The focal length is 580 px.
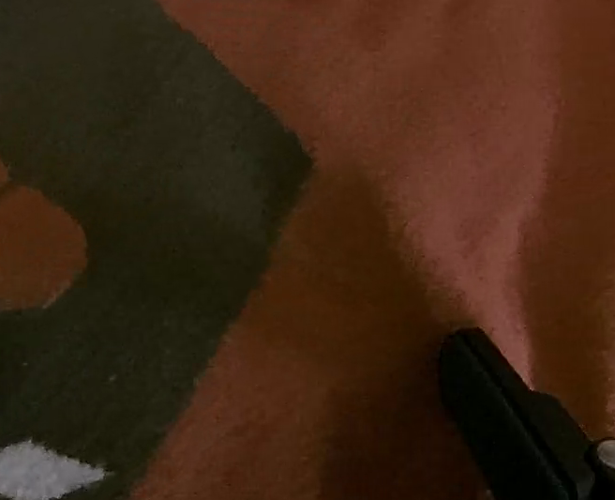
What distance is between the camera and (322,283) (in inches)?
4.93

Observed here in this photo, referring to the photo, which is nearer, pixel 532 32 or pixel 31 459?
pixel 31 459

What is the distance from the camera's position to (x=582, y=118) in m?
0.154

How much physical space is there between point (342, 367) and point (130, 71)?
8.4cm

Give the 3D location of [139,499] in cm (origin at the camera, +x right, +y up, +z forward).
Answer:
(-3.3, -5.3, 11.0)

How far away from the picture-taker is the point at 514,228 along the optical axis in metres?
0.140

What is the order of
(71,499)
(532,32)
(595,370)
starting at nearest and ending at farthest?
1. (71,499)
2. (595,370)
3. (532,32)

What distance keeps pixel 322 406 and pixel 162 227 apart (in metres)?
0.052

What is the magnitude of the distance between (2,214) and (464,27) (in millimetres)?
131

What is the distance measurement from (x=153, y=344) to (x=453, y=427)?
0.223 feet

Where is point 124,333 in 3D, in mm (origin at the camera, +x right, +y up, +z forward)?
(-38, -18, 117)

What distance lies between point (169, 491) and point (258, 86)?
0.094 metres

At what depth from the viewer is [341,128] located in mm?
135

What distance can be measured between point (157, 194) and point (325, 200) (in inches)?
1.48

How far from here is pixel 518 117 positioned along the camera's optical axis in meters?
0.149

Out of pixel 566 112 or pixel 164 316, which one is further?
pixel 566 112

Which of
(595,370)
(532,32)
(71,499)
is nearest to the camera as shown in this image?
(71,499)

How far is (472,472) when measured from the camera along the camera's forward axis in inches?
4.75

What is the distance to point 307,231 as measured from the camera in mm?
128

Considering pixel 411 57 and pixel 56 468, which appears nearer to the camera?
pixel 56 468

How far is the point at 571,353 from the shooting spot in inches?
5.35

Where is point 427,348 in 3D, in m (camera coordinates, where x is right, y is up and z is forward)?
(0.027, -0.022, 0.125)

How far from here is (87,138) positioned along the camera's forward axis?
12.4 centimetres
